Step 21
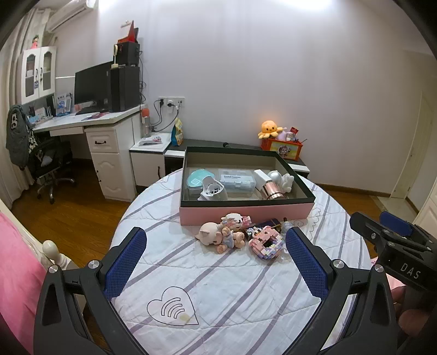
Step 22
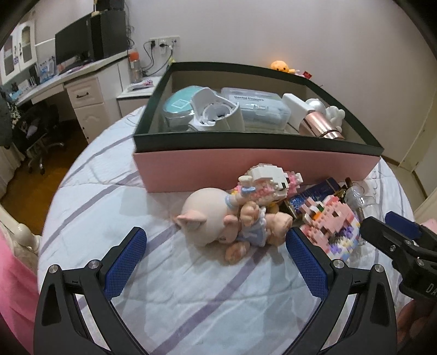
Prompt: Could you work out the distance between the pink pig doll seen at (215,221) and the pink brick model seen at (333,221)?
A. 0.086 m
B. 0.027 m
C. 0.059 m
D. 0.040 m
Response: A. 0.086 m

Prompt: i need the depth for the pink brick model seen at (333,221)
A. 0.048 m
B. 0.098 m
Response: B. 0.098 m

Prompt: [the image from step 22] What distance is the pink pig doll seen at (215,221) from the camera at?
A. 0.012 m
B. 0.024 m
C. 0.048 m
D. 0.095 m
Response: D. 0.095 m

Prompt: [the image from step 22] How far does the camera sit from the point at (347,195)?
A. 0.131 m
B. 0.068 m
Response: A. 0.131 m

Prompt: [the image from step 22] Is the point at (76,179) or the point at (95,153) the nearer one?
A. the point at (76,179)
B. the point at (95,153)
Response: A. the point at (76,179)

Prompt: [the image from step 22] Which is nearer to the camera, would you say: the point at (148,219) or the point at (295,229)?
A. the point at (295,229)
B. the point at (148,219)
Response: A. the point at (295,229)

